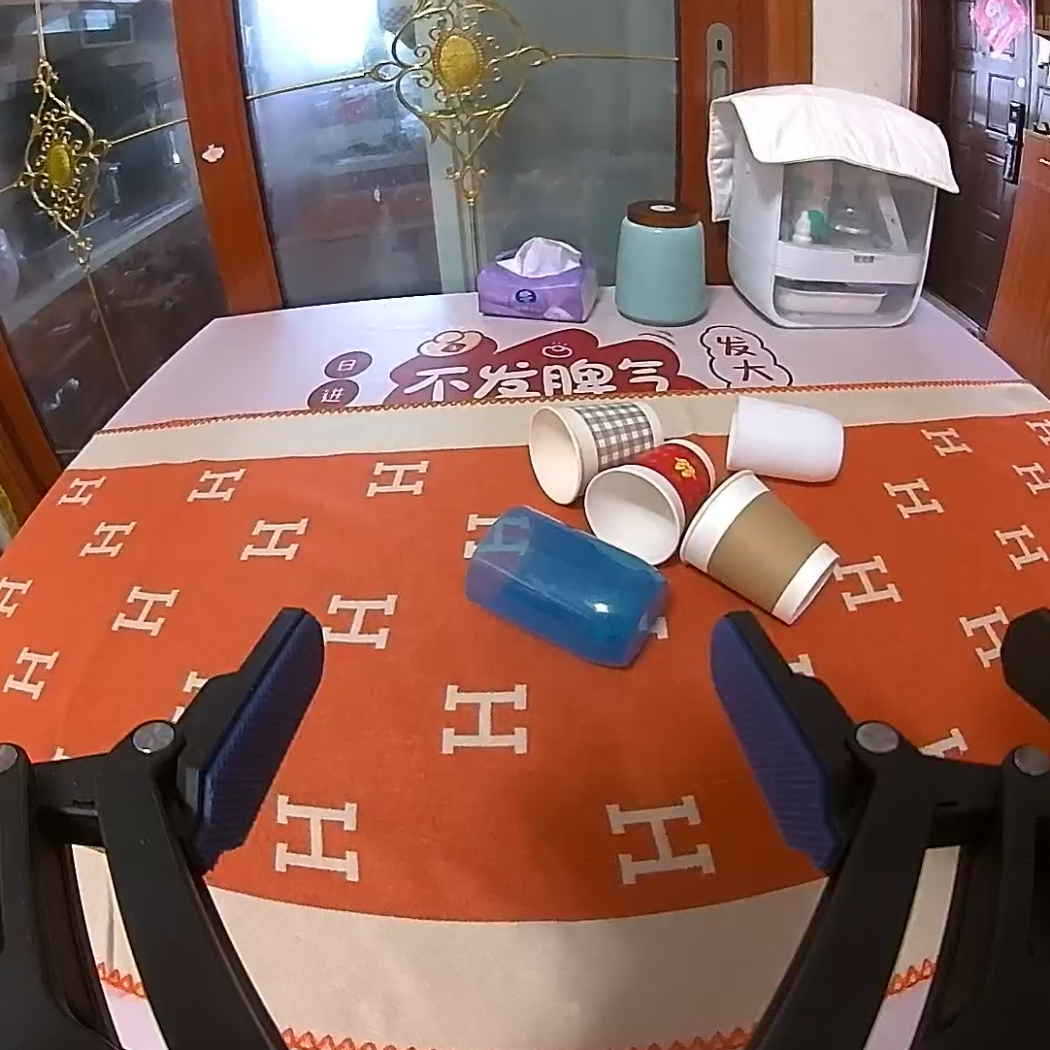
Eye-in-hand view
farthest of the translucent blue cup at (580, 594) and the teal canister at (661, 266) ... The teal canister
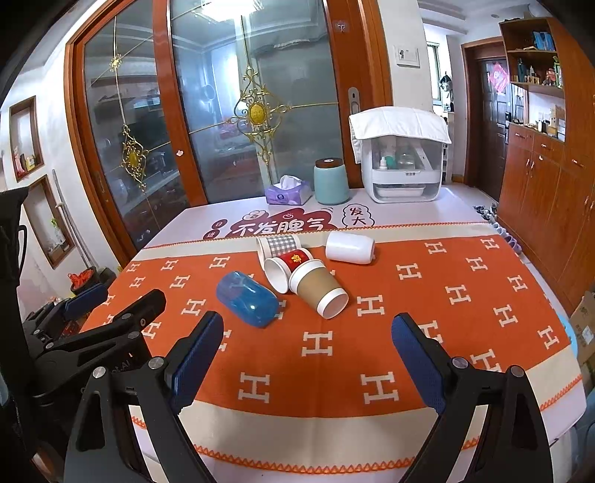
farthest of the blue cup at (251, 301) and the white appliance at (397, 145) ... The white appliance
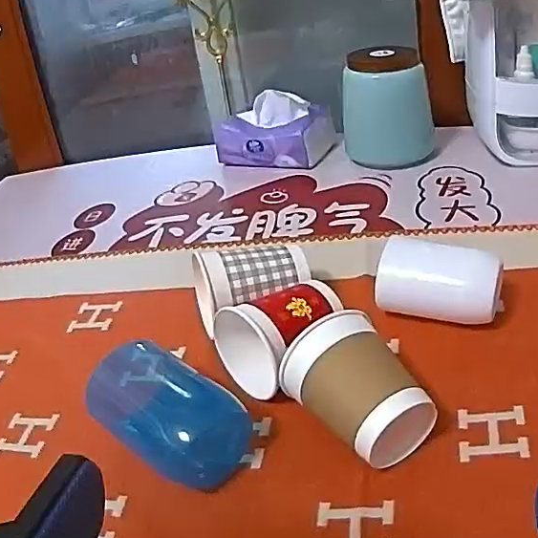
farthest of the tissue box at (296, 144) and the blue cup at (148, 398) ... The tissue box
